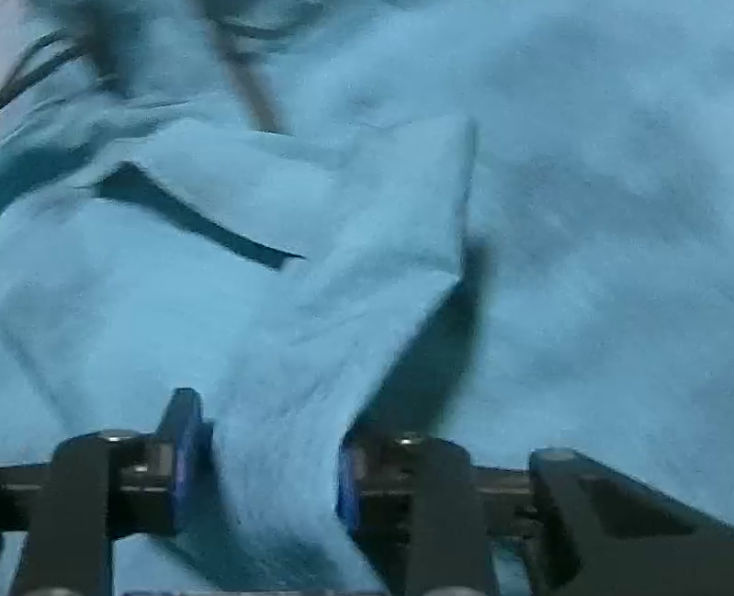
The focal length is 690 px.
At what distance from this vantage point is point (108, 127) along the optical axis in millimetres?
306

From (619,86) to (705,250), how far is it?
78mm

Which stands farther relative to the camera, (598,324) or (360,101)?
(360,101)

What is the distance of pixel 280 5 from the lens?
33.2 centimetres

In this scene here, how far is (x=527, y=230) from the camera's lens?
23.0 cm

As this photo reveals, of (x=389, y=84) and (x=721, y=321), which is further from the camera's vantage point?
(x=389, y=84)

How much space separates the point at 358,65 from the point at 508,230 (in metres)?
0.121

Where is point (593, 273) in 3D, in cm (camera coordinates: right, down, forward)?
(7.4, -0.7, 21.4)

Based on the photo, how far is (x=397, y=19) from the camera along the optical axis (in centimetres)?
31.4

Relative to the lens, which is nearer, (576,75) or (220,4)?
(576,75)

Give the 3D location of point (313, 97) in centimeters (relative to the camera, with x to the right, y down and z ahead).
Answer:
(-2.3, -9.1, 30.0)

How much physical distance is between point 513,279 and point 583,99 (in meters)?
0.083

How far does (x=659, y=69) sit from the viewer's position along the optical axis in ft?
0.792

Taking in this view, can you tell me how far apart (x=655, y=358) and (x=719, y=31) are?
0.147 meters

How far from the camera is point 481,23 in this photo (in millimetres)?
291

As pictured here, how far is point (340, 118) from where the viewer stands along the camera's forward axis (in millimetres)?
288

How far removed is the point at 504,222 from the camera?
23.4cm

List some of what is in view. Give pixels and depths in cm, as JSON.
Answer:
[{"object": "hoodie", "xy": [649, 182], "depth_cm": 22.2}]
